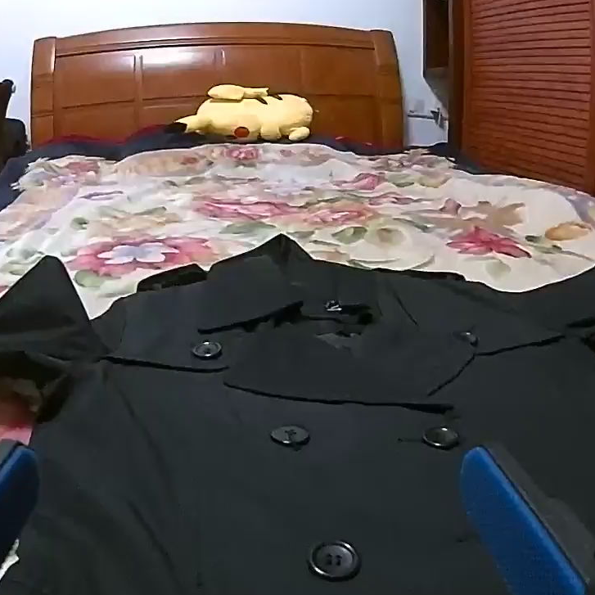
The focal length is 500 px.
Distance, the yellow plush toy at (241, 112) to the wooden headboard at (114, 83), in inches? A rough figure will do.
Roughly 21 inches in a straight line.
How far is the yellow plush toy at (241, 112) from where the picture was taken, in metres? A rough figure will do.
1.65 metres from the camera.
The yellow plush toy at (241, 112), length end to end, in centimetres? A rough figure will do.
Around 39 centimetres long.
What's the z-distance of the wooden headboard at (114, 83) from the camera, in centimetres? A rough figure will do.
Depth: 176 centimetres.
